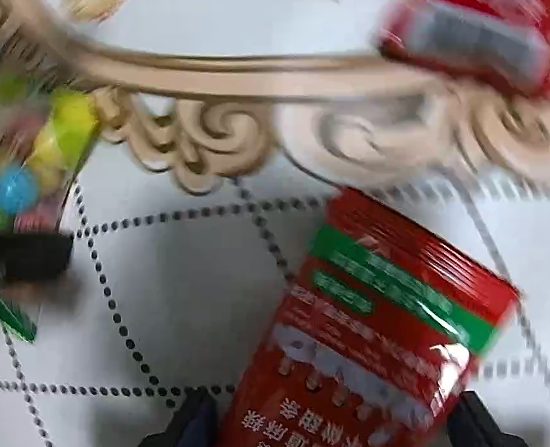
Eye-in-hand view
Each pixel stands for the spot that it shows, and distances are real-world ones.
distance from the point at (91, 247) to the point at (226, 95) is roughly 6.8cm
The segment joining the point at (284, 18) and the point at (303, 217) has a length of 6.7cm.
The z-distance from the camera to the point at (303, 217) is 11.8cm.
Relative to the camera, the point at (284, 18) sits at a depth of 11.8cm.
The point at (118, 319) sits 12.4cm from the camera.
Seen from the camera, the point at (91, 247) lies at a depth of 12.8cm.
